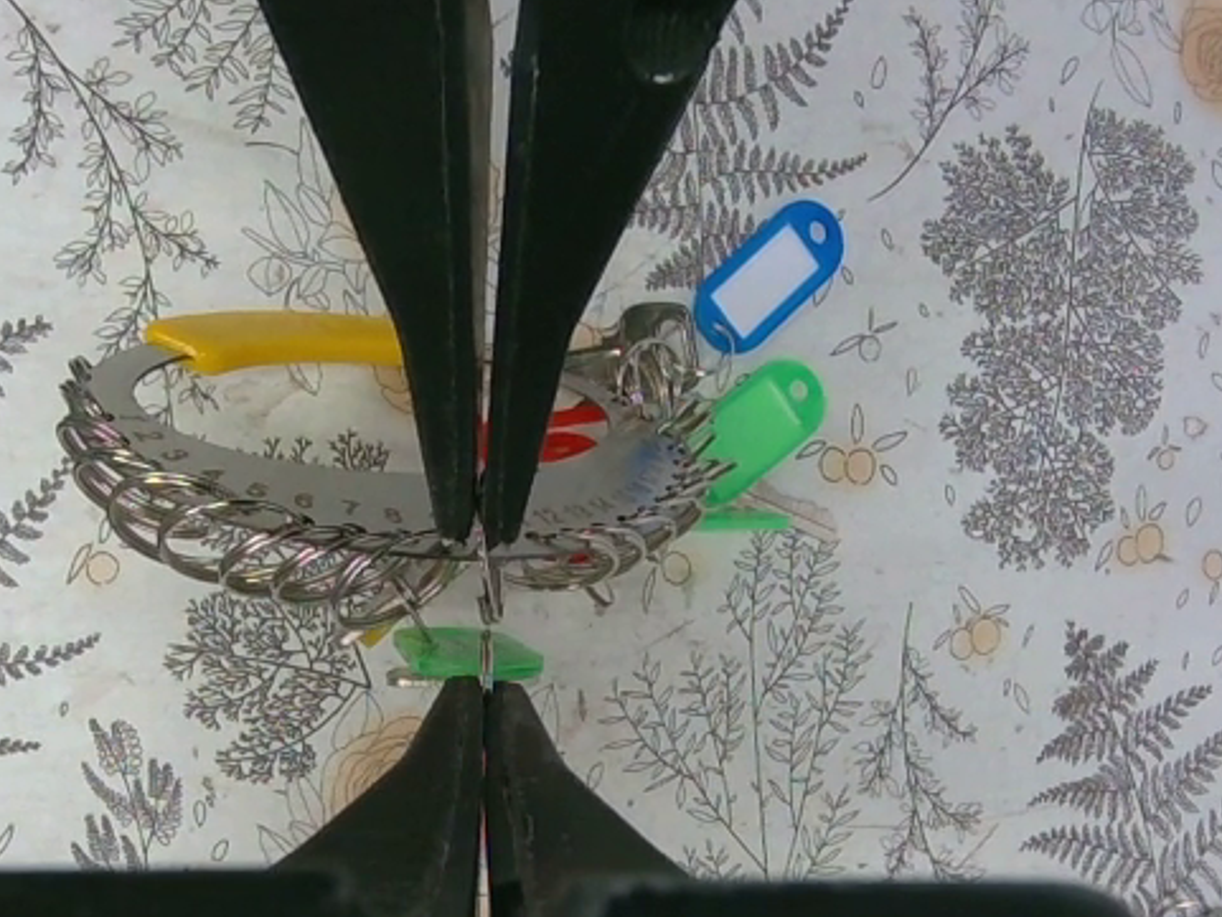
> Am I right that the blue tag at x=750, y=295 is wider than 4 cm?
no
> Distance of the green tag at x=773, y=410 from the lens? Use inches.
The depth is 9.4 in.
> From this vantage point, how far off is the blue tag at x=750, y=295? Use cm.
25.1 cm from the camera.
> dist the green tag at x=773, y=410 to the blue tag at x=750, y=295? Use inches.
That's roughly 1.3 in.
